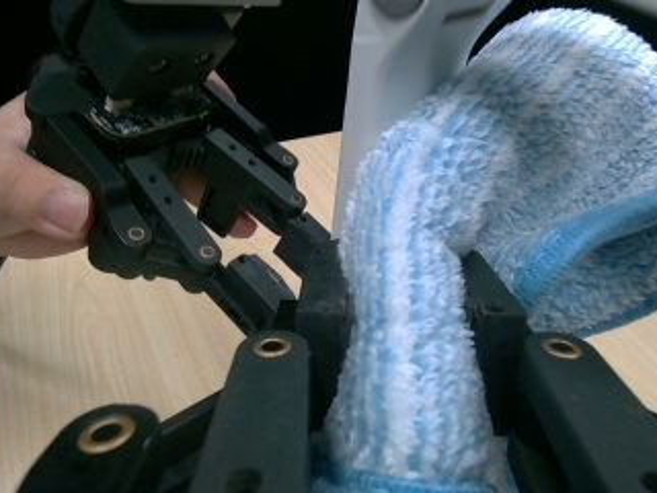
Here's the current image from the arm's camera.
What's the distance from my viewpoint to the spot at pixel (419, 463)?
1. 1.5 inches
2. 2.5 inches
2.
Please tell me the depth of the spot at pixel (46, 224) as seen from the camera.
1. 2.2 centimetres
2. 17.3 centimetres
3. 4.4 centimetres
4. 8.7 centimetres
2.
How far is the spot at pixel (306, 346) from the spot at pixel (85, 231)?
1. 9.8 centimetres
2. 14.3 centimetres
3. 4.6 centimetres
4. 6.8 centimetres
2.
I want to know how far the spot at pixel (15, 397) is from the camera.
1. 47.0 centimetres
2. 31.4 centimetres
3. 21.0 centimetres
2.
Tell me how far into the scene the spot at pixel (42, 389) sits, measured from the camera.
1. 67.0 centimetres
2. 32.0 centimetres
2.
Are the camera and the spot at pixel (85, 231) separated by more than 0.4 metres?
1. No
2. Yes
1.
